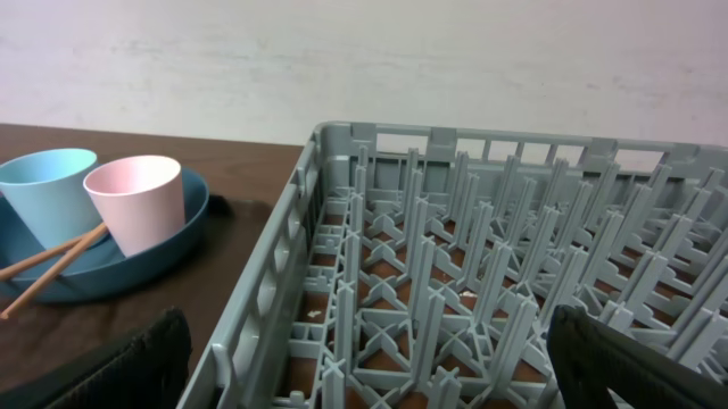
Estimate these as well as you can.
- How far ahead of the fingertips is the cup near (125, 206), measured along the gripper's pointing direction?
(A) 41.0 centimetres
(B) 20.1 centimetres
(C) 4.8 centimetres
(D) 9.9 centimetres
- B
- How far off is the blue plate near (105, 273) from whoever took this picture?
(A) 50.4 centimetres
(B) 28.3 centimetres
(C) 89.8 centimetres
- B
- For alignment with the blue plate near (105, 273), would you move the gripper left or right?
(A) right
(B) left
- B
